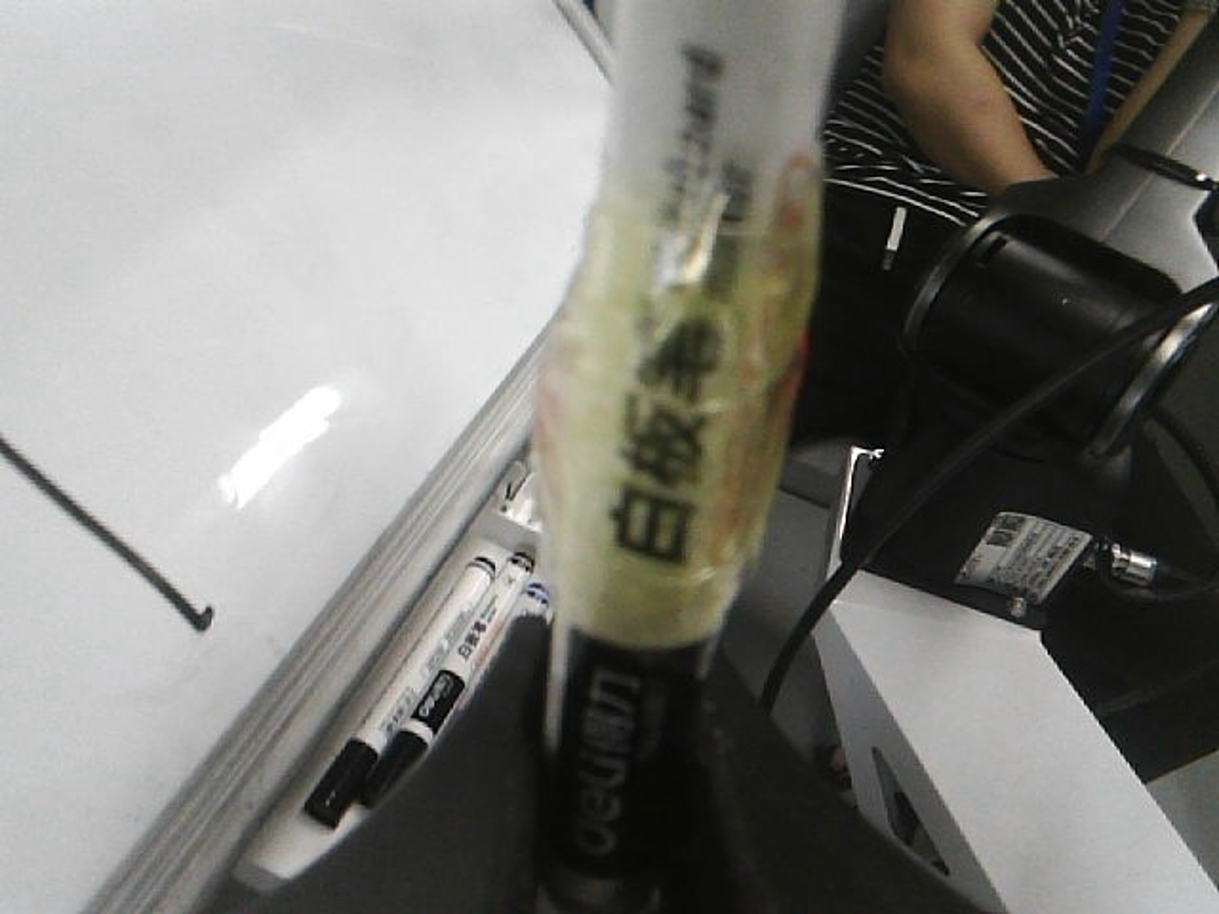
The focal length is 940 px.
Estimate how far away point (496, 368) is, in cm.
32.7
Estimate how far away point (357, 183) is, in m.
0.305
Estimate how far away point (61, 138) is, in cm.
23.3
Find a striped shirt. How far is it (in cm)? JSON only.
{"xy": [1042, 80], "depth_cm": 101.5}
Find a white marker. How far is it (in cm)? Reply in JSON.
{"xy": [686, 381], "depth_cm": 7.4}
